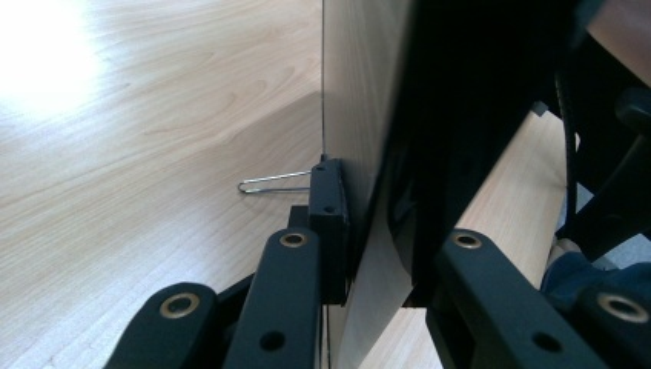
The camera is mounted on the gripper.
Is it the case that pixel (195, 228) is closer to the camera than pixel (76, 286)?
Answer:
Nope
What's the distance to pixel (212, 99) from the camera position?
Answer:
32.7 cm
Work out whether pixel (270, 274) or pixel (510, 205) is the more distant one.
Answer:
Pixel (510, 205)
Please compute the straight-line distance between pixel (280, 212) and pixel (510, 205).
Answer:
27.5 cm
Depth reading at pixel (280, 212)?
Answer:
27.9 cm
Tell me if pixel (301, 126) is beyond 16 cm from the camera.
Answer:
Yep
